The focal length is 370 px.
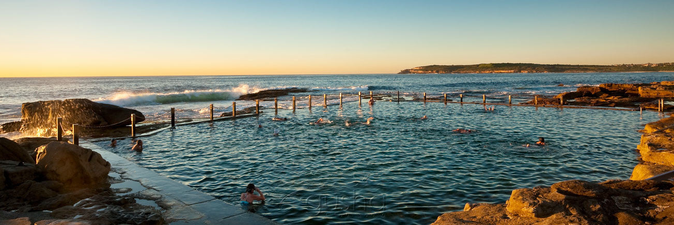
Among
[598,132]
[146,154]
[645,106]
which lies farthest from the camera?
[645,106]

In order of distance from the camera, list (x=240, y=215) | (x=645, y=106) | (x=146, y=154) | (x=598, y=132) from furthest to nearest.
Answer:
(x=645, y=106) > (x=598, y=132) > (x=146, y=154) > (x=240, y=215)

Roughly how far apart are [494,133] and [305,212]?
13599 millimetres

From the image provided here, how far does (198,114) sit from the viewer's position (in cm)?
3157

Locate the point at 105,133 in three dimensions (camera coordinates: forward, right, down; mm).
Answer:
(20888, -13236, 1210)

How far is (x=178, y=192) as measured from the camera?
9.68 meters

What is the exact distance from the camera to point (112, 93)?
232ft

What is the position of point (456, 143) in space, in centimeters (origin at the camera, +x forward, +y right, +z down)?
(1646, 538, 137)

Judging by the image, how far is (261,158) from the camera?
46.5 feet

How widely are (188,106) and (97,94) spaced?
3795 cm

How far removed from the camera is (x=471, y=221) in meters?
6.24

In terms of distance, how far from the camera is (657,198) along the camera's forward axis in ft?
18.9

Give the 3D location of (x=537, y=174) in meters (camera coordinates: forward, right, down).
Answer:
(11.16, 6.14, 1.89)

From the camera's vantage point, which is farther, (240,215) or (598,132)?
(598,132)

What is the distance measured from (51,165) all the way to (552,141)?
18246mm

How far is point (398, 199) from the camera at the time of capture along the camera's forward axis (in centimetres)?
913

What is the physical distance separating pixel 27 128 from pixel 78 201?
17729mm

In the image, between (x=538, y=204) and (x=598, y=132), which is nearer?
(x=538, y=204)

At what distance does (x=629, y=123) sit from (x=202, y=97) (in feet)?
161

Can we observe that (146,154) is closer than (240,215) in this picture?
No

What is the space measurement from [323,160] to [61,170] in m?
7.79

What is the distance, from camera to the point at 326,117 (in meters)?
27.9

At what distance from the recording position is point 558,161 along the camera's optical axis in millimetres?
12680
